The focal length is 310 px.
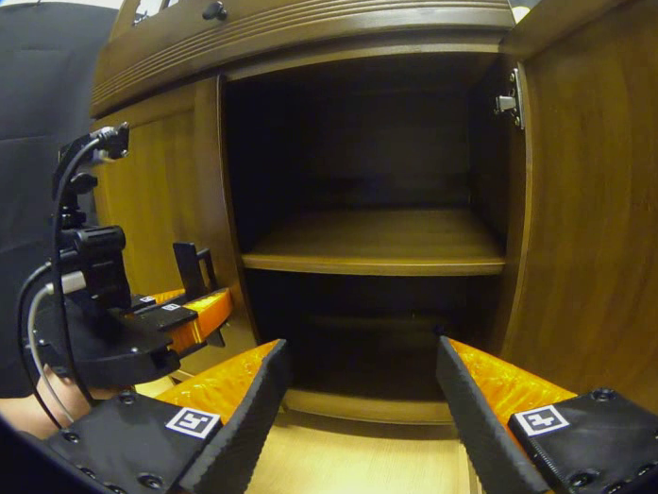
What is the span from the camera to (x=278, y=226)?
481 mm

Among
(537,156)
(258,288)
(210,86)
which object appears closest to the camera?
(537,156)

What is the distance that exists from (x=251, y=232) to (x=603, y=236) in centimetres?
34.6

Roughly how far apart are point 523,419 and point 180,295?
34.5cm

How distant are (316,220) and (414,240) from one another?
205 millimetres

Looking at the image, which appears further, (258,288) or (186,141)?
(258,288)

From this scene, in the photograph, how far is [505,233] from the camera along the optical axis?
258 mm

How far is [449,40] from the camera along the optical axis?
0.18 meters

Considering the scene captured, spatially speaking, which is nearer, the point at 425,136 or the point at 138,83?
the point at 138,83

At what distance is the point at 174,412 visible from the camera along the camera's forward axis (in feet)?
0.25

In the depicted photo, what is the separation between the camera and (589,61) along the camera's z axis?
0.07 meters

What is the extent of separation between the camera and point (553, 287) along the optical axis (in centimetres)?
15.4

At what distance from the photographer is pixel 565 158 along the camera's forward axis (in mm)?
127

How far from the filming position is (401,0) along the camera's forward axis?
170mm

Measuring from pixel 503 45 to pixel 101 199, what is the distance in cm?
55.0

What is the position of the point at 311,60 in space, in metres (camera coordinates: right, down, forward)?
(-0.021, -0.186, 0.223)

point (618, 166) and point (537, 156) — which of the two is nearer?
point (618, 166)

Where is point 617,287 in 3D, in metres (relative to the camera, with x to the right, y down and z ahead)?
(0.123, 0.025, 0.086)

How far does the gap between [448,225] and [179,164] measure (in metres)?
0.36

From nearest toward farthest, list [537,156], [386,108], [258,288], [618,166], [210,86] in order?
[618,166] < [537,156] < [210,86] < [258,288] < [386,108]

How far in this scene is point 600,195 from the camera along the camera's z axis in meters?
0.10

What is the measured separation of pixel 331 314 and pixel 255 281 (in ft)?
1.30

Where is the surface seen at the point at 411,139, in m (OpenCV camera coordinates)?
(0.158, -0.237, 0.540)
